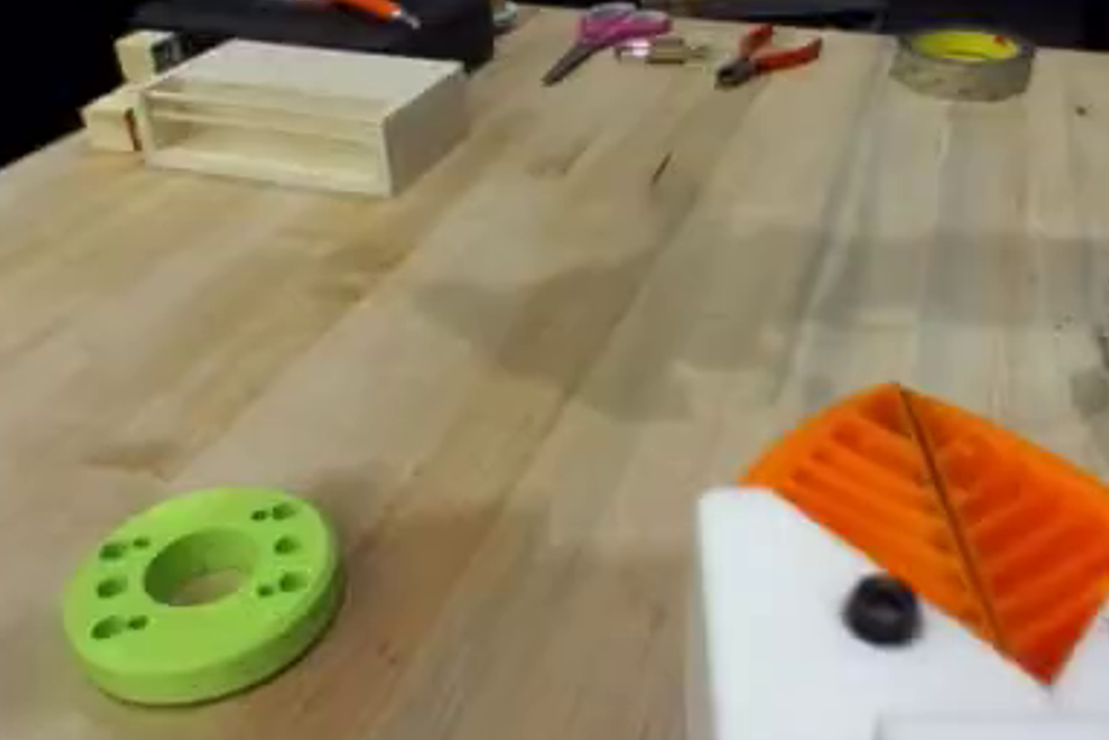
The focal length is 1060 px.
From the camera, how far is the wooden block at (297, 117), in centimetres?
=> 66.3 centimetres
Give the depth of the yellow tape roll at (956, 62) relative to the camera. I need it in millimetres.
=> 797 millimetres
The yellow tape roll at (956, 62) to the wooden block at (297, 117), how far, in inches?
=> 18.8 inches
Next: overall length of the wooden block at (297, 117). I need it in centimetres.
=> 20.8 centimetres
